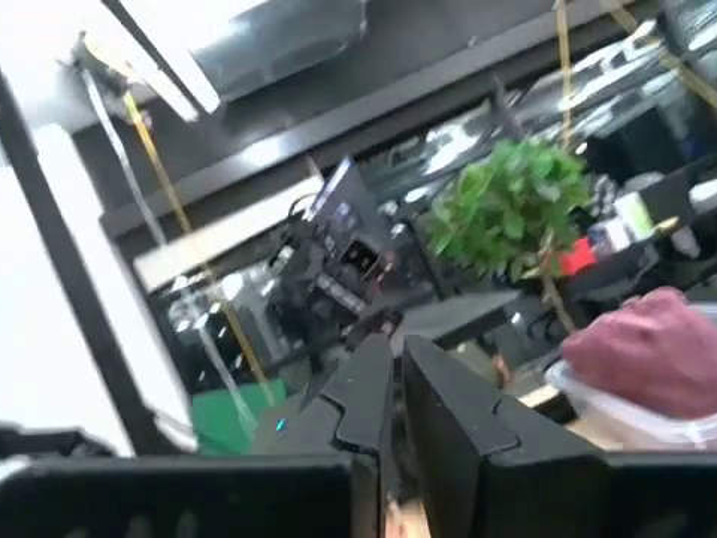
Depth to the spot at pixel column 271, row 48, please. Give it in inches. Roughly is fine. 131
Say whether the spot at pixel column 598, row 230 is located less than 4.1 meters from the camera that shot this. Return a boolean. true
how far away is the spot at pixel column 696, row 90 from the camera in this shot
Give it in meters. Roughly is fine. 3.78
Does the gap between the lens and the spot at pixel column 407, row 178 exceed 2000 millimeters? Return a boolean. true
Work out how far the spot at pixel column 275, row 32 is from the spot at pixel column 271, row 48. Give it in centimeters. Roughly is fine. 11
